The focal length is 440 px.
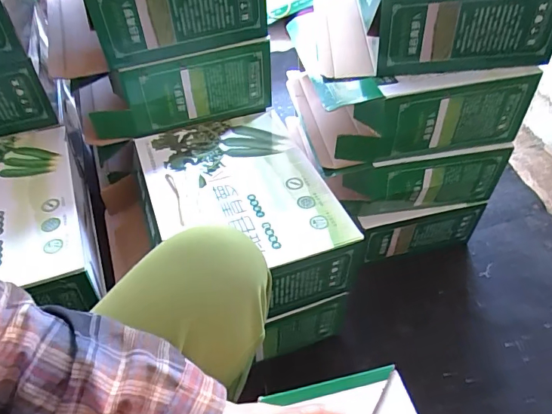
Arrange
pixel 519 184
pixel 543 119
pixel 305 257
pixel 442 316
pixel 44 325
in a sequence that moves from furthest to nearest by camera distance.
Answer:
pixel 543 119 > pixel 519 184 > pixel 442 316 > pixel 305 257 > pixel 44 325

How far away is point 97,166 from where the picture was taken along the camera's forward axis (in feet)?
2.755

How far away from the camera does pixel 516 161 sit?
1.206 m

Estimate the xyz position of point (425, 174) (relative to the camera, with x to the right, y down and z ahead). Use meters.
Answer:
(0.271, -0.059, 0.798)

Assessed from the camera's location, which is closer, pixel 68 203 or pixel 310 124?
pixel 68 203

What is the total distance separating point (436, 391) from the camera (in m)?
0.767

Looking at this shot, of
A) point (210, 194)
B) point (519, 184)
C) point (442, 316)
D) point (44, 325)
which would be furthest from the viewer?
point (519, 184)

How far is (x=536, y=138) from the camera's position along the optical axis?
4.203 ft

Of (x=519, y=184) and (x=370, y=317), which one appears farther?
(x=519, y=184)

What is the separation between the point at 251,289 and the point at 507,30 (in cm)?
57.7

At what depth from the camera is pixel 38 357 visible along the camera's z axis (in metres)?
0.311

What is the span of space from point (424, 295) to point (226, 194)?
46.6 centimetres

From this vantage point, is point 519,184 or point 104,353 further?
point 519,184

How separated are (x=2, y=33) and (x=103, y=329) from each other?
54.2 centimetres

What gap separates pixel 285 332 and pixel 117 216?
1.280 feet

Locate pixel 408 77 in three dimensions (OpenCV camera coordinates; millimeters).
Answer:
(220, -215, 724)

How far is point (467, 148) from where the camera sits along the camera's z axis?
0.793 metres

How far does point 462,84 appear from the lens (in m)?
0.699

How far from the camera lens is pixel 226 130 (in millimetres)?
814

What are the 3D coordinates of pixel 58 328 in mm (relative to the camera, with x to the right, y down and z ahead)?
(-167, 93, 331)

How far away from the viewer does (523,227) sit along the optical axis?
40.84 inches

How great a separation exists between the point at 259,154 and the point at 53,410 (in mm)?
535

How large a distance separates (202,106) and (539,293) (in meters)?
0.782
